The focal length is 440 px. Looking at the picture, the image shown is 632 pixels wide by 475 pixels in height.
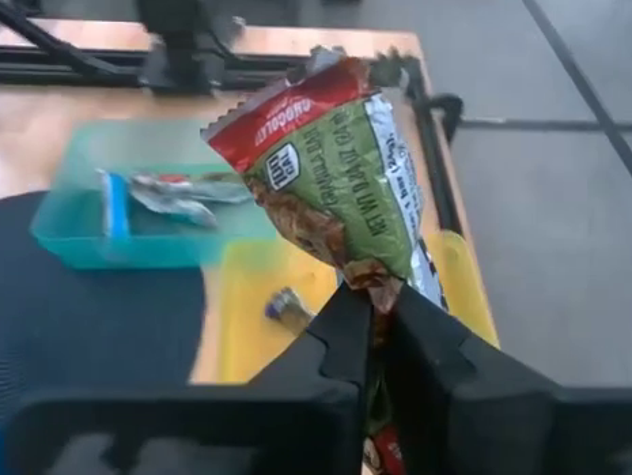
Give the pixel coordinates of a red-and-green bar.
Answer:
[337,173]

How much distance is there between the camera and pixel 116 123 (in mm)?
558

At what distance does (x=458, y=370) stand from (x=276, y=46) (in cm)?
78.5

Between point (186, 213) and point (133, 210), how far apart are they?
7.8 centimetres

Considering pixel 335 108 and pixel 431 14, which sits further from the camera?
pixel 431 14

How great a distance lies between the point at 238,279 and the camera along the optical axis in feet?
1.619

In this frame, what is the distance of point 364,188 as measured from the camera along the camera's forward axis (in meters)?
0.091

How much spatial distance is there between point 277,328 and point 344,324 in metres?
0.399

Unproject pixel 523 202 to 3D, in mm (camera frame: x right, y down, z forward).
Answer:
(832, -141, 1718)

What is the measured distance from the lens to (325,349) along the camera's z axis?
7.0cm

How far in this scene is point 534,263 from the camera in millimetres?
1547

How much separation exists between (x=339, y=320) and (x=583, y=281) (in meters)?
1.719

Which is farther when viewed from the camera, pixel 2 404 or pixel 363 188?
pixel 2 404

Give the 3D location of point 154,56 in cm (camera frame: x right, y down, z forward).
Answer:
(-25.6, -28.7, 69.4)

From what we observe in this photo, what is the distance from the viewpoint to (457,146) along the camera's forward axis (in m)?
1.891

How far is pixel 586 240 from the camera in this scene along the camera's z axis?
1.615 metres

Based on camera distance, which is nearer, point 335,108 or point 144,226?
point 335,108

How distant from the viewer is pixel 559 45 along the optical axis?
7.953 feet
